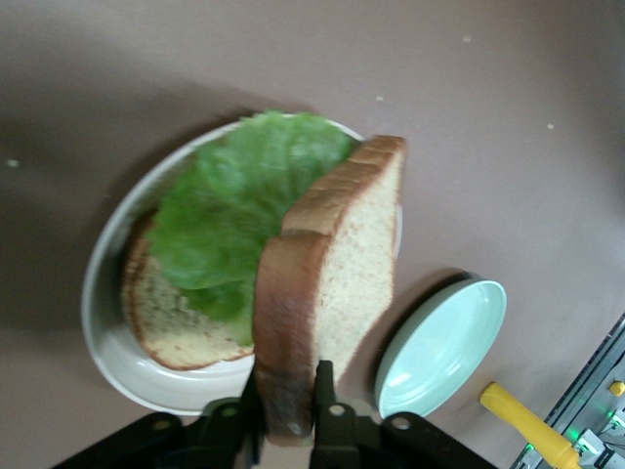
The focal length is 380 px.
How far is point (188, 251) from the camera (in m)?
0.167
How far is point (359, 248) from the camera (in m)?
0.162
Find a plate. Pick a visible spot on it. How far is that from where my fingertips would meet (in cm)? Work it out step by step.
Where the fingertips would meet: at (291, 381), depth ~ 16.4 cm
Plate: at (445, 337), depth ~ 45.4 cm
Forward = object depth - fingertip depth = 45.4 - 16.4 = 29.0 cm
Right of the fingertips ~ 16.7 cm
Down from the fingertips ~ 5.7 cm
Total distance = sqrt(forward**2 + right**2 + down**2) = sqrt(29.0**2 + 16.7**2 + 5.7**2) = 33.9 cm
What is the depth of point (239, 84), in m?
0.188
